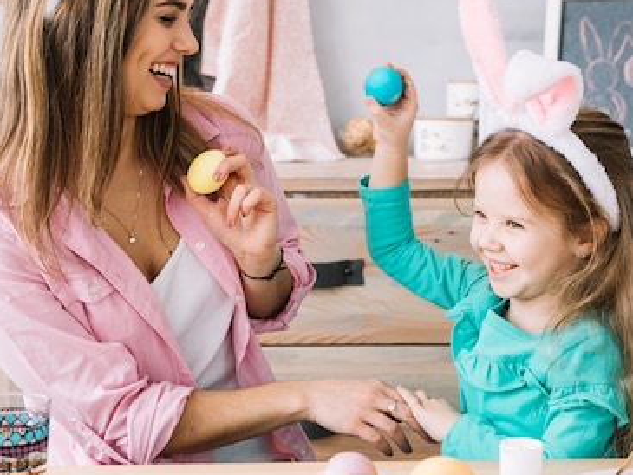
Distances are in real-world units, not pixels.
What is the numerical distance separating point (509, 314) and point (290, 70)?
3.62 feet

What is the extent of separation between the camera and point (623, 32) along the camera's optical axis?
2488 millimetres

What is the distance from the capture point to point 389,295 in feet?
7.35

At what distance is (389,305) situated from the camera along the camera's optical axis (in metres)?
2.24

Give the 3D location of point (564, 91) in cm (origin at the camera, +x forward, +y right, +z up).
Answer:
(139, 29, 17)

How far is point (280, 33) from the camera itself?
2.58 m

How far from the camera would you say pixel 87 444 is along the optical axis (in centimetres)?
146

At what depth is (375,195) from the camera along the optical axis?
5.90 ft

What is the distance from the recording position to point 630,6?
249cm

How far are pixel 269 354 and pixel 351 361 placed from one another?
0.52 feet

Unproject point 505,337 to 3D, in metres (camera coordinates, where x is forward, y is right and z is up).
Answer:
(1.55, 0.25, -0.13)

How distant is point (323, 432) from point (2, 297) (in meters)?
0.88

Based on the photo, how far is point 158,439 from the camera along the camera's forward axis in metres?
1.42

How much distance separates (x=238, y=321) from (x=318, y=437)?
610 millimetres

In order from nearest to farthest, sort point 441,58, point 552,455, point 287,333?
point 552,455, point 287,333, point 441,58

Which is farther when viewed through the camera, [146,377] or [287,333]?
[287,333]

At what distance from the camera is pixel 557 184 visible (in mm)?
1517

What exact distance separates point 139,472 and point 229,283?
48 cm

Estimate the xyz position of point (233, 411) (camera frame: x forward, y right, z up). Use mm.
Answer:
(1469, -104, -217)

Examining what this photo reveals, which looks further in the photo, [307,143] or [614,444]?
[307,143]

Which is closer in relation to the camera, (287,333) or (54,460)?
(54,460)

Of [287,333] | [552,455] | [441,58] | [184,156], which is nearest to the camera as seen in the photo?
[552,455]

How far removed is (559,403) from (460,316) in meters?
0.32
